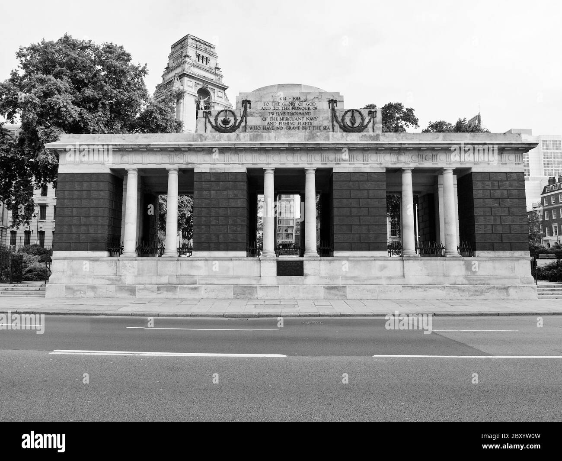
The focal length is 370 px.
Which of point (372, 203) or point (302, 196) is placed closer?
point (372, 203)

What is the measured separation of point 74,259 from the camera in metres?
20.2

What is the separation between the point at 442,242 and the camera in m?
23.0

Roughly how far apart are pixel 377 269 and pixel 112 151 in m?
16.2

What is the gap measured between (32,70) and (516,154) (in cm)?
3246

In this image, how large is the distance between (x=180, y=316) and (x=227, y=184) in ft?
28.7

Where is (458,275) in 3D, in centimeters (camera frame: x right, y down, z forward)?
(961, 245, 1995)

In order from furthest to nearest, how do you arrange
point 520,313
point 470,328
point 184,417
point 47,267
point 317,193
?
point 317,193, point 47,267, point 520,313, point 470,328, point 184,417

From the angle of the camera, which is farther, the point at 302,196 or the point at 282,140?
the point at 302,196

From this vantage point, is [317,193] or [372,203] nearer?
[372,203]

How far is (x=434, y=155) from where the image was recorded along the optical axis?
2078 cm

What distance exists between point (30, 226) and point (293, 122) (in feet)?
182

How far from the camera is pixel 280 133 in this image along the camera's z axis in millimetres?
20703

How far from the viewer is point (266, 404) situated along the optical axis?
16.2ft

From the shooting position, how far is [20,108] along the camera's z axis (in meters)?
26.7

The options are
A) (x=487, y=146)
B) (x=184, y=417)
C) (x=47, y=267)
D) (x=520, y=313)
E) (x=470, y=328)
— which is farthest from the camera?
(x=47, y=267)

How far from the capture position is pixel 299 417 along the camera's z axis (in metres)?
4.49

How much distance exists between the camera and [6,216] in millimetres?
59781

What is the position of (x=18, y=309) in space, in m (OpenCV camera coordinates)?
(-11.13, 3.34, 15.69)

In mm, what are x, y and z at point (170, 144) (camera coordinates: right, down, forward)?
(-6141, -4783, 20547)

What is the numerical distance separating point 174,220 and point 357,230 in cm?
1034

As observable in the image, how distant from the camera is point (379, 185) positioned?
20.8 metres
